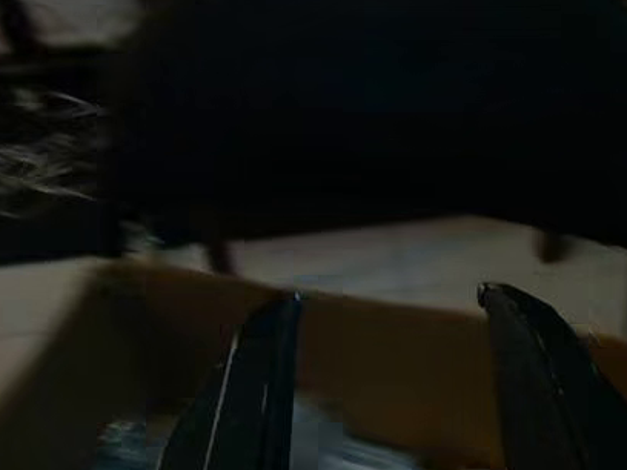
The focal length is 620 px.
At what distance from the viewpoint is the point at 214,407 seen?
79 millimetres

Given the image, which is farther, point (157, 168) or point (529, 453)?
point (157, 168)

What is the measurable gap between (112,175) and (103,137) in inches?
1.18

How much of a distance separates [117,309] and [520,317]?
1.330 feet

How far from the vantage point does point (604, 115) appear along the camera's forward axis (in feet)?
1.319

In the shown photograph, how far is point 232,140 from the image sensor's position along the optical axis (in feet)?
1.545

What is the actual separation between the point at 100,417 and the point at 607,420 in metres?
0.448

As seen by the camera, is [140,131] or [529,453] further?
[140,131]

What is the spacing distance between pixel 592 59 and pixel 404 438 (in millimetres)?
292

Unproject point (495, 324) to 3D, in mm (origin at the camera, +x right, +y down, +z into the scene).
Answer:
(31, 15, 105)

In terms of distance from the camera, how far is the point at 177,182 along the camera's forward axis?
0.489 meters

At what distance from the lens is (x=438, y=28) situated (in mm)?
422

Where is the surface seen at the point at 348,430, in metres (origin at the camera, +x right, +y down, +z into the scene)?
(0.026, 0.145, 0.468)

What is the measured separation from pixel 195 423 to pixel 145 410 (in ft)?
1.465

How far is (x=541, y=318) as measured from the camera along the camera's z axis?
0.091 m

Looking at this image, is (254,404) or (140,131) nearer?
(254,404)

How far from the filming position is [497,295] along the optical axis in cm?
10.5

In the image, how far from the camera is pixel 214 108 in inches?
18.32

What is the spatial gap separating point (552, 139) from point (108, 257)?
353 millimetres

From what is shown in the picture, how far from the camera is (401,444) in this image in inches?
18.20

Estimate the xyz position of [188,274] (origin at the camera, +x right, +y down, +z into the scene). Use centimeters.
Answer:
(-8.4, 2.7, 42.8)
